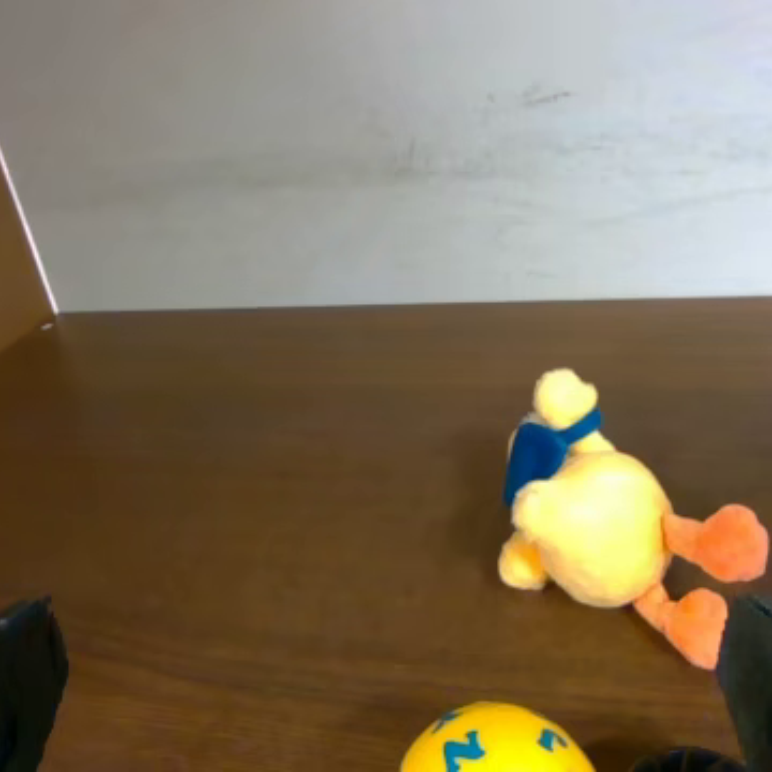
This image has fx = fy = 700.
If a rail moved the gripper sideways until it reached the plush duck, would it carry the gripper right or left in the camera image?
right
From the camera's view, is it false that the plush duck is to the left of the gripper?
yes
To stretch a string straight from the camera to one object, which needs the shorter string, the plush duck or the ball?
the ball
Sorting the ball and the plush duck by pixel row counted from the top, largest first, which ends up first in the list: the plush duck or the ball?
the ball
If depth keying removed only the more distant of the ball and the plush duck, would the plush duck disappear from the picture?
yes
